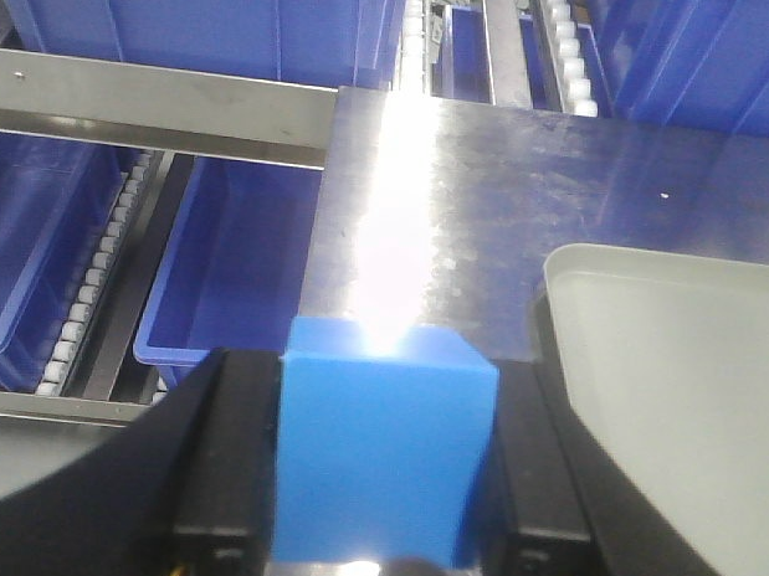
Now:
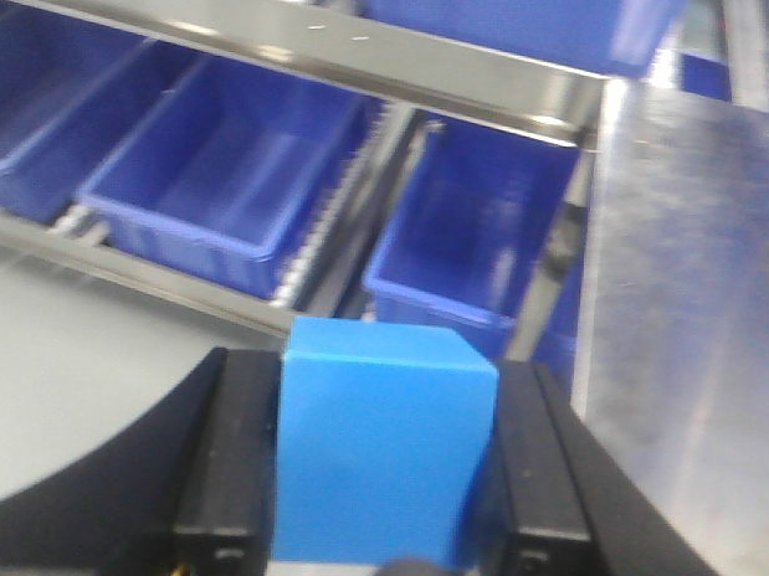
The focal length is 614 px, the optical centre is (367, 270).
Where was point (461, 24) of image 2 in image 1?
[147, 41]
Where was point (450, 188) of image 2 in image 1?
[245, 200]
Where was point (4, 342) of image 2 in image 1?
out of view
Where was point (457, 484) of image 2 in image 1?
moved
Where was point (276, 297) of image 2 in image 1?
[45, 380]
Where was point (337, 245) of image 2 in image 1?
[119, 294]
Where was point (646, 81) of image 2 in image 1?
[388, 88]
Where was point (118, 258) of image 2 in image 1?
out of view
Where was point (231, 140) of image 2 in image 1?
out of view
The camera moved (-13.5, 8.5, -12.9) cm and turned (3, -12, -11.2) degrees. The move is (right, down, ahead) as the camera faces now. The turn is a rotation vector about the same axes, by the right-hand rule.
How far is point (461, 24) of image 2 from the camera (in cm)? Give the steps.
In image 1: (147, 41)
Lens distortion: small
Corrected for the turn = (147, 41) rotated by (-3, 12, 11.2) degrees = (328, 62)
Parallax in x = 328 - 461 = -133 px
Pixels from centre = 328 - 367 = -39 px
Depth = (focal length × move right - pixels from centre × move ahead) / parallax = (614 × (-13.5) - (-39) × (-12.9)) / (-133) = (-8289 - 503.1) / (-133) = -8792.1 / (-133) = 66.1 cm
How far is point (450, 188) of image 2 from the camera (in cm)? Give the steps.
In image 1: (245, 200)
Lens distortion: small
Corrected for the turn = (245, 200) rotated by (-3, 12, 11.2) degrees = (387, 224)
Parallax in x = 387 - 450 = -63 px
Pixels from centre = 387 - 367 = 20 px
Depth = (focal length × move right - pixels from centre × move ahead) / parallax = (614 × (-13.5) - 20 × (-12.9)) / (-63) = (-8289 - (-258)) / (-63) = -8031 / (-63) = 127.5 cm
